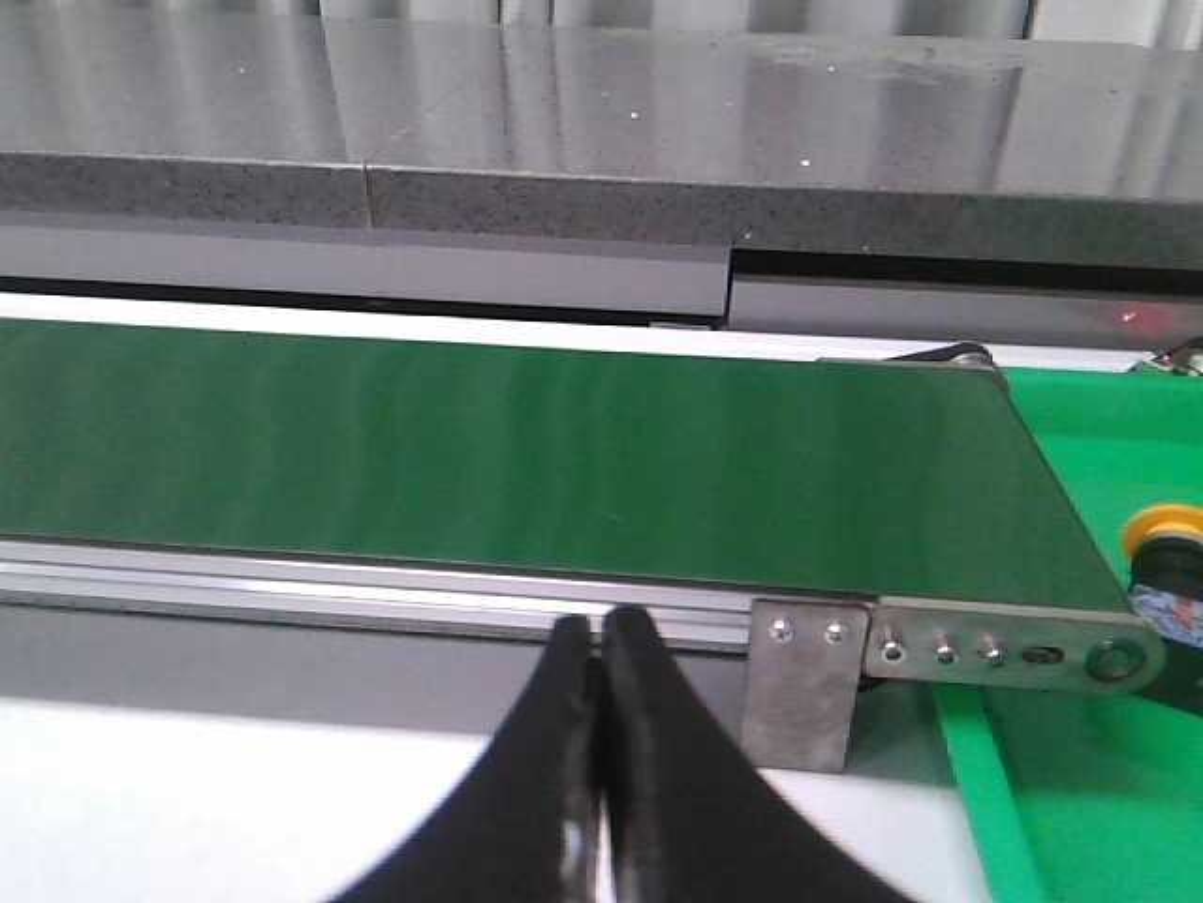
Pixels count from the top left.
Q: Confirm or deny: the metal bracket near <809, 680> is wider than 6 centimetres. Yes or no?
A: no
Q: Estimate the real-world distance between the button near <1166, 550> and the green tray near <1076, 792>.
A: It comes to 11.2 centimetres.
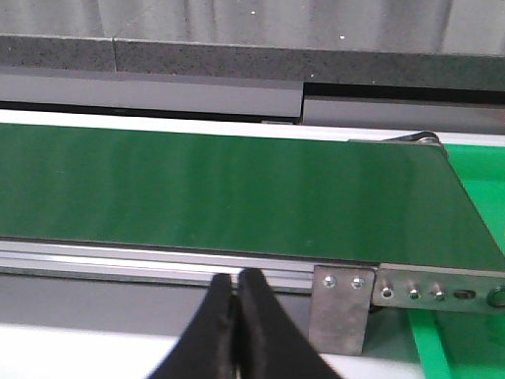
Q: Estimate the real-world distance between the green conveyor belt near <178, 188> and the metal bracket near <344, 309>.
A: It comes to 13.6 centimetres.
